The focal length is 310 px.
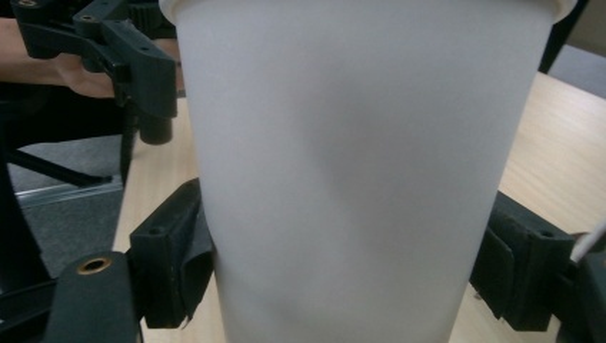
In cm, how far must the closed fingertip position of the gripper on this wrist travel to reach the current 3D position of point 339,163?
6.3

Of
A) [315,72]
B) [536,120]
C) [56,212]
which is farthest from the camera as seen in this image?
[56,212]

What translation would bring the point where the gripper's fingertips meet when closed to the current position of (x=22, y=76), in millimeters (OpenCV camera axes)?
(-231, -82, 133)

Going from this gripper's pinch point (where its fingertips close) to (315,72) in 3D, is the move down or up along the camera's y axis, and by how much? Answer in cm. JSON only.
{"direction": "up", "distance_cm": 2.1}

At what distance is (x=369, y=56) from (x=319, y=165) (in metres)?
0.018

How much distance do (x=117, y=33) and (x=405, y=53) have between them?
0.430 ft

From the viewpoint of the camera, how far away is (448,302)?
68 mm

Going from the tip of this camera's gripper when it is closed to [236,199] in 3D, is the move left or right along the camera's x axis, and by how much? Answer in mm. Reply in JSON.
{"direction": "left", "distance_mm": 21}

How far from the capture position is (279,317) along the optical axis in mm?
66

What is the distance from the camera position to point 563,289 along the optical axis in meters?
0.062

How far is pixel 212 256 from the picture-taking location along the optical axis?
0.237 feet

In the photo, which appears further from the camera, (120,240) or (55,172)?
(55,172)

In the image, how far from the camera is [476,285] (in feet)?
0.255

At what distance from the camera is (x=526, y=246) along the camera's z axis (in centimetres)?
6.4

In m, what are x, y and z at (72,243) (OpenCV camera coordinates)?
(-0.688, 0.217, 0.921)

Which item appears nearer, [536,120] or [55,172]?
[536,120]

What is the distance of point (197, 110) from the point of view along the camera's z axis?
0.058 m

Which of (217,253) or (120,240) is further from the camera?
(120,240)

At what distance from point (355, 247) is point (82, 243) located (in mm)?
1113

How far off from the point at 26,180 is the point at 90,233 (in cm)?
40.1

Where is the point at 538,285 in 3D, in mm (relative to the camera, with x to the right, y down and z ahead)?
(50, 24, 65)

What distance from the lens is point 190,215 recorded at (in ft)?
0.239

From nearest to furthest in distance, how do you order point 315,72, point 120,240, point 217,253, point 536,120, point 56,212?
point 315,72 < point 217,253 < point 120,240 < point 536,120 < point 56,212

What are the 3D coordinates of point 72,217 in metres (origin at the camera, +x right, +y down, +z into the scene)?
(-0.747, 0.152, 1.001)

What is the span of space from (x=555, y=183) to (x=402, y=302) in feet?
1.006

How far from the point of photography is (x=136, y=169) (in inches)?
11.75
